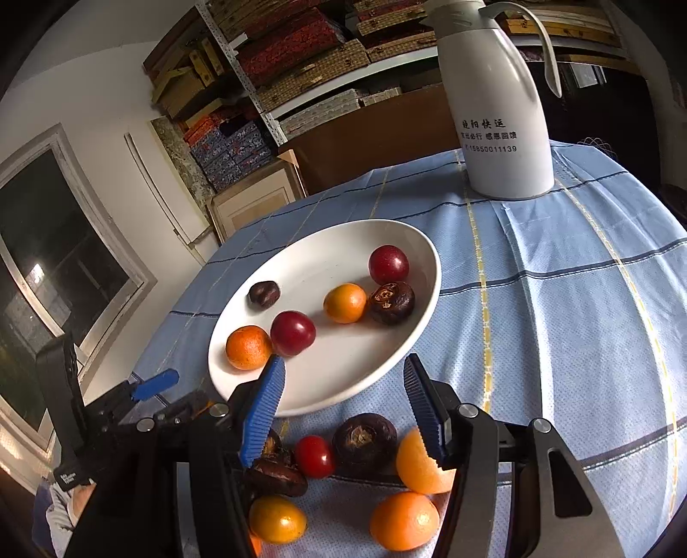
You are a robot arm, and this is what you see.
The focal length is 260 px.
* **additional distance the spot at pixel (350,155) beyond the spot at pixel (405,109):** 19 cm
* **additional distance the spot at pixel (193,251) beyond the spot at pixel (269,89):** 45 cm
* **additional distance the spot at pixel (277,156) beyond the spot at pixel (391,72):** 26 cm
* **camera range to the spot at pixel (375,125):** 95 cm
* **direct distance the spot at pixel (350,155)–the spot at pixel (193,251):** 102 cm
